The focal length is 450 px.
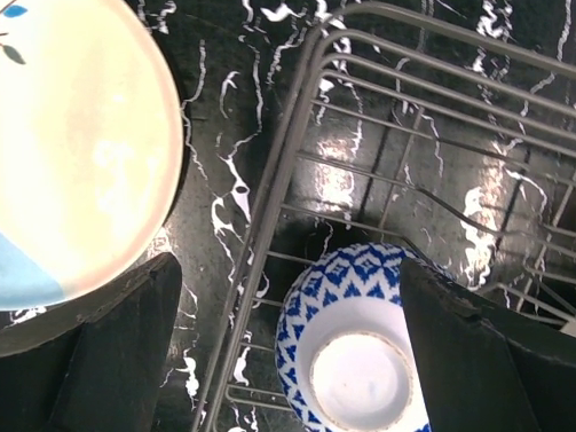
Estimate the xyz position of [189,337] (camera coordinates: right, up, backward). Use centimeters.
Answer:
(-6.5, -8.0, -29.7)

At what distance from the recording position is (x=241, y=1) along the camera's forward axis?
0.842ft

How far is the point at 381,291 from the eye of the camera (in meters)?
0.21

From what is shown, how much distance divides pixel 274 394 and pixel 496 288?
171 millimetres

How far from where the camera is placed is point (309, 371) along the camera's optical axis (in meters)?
0.21

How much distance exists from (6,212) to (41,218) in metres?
0.02

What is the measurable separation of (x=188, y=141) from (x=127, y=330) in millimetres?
185

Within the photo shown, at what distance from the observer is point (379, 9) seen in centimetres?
26.3

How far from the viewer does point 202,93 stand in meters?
0.27

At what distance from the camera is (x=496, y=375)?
8.0 cm

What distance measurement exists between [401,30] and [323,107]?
66 millimetres

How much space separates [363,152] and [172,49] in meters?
0.13

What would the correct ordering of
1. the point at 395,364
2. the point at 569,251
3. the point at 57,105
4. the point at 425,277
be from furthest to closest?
the point at 569,251, the point at 57,105, the point at 395,364, the point at 425,277

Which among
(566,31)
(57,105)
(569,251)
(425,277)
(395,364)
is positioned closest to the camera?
(425,277)

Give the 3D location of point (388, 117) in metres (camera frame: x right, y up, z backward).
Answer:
(0.063, 0.062, -0.277)

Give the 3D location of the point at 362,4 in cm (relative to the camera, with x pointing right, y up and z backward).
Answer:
(4.4, 12.5, -26.0)

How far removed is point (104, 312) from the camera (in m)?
0.10

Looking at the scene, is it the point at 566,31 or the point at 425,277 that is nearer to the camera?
the point at 425,277

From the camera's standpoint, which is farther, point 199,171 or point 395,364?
point 199,171

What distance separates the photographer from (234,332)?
9.77 inches

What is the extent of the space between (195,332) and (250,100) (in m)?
0.15

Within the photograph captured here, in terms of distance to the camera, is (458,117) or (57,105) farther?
(458,117)

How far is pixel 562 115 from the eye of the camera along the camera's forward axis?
286 millimetres
